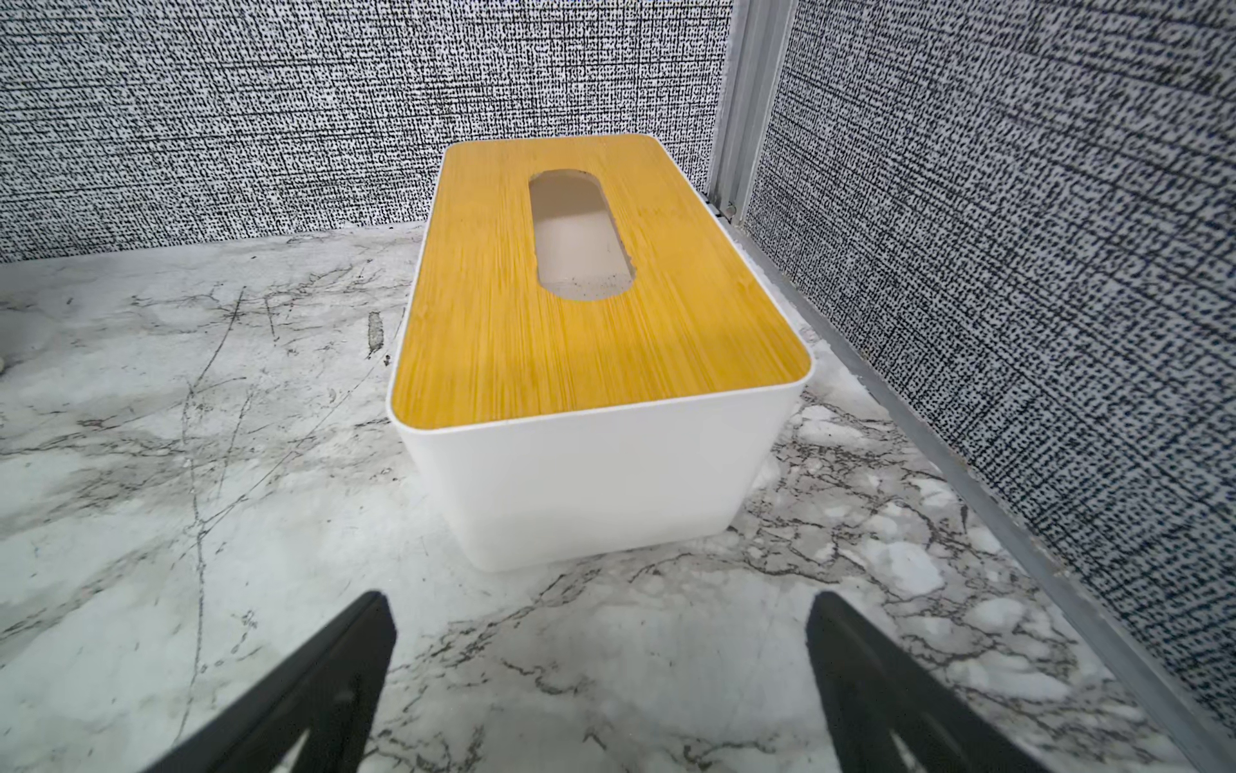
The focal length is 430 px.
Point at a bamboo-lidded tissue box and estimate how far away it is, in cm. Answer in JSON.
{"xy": [602, 372], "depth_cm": 13.2}
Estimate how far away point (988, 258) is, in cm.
25.5
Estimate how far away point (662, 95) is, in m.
0.413
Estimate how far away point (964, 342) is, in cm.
27.4
